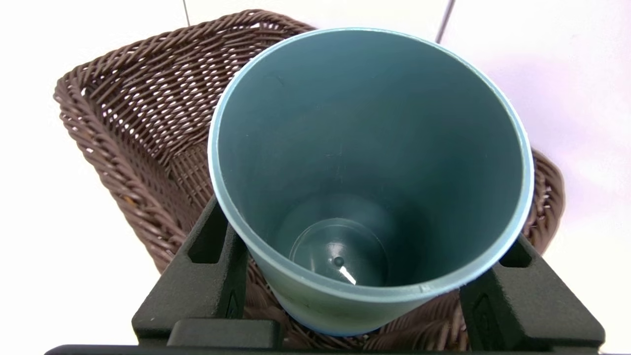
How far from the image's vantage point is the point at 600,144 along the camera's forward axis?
17.2cm

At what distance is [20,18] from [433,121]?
493mm

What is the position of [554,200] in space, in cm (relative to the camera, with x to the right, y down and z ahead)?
(12.5, 1.1, 16.8)

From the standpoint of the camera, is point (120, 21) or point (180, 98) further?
point (120, 21)

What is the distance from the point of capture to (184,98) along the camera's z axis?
0.953 ft

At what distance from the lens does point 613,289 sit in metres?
0.200

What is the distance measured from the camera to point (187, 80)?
284mm

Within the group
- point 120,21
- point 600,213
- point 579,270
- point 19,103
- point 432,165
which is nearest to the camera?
point 432,165

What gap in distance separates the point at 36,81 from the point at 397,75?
0.460 metres

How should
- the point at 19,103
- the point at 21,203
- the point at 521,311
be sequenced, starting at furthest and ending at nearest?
the point at 19,103, the point at 21,203, the point at 521,311

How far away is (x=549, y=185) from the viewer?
176 millimetres

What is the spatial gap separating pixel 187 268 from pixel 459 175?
0.269 ft

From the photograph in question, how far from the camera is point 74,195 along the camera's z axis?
273mm

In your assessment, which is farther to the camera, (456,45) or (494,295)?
(456,45)

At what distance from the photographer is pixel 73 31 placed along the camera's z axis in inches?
15.95

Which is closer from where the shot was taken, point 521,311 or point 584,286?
point 521,311

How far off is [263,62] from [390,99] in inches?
1.80

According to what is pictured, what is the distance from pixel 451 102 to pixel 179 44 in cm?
24.8

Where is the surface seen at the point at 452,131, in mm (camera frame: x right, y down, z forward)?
(41, -15, 98)

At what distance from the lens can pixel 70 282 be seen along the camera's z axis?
0.223m

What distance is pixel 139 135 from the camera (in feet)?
0.868

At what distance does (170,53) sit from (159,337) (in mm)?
259

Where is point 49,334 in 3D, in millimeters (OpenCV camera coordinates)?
(-170, 98, 200)
